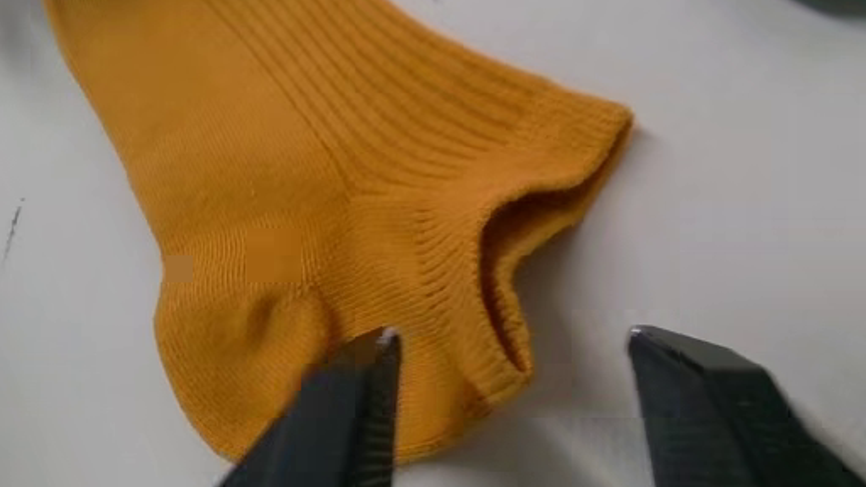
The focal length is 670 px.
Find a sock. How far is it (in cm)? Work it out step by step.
Position in the image: (345, 173)
Edges: (161, 354), (388, 2)
Span in the image = √((388 - 161)² + (354 - 2)²) = 419 px
Physical span ≈ 9.3 cm
Distance = focal length · physical span / span in the image = 670 · 9.3 / 419 = 14.9 cm
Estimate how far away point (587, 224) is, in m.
0.117
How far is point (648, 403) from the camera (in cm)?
9.1
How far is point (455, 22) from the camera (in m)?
0.146
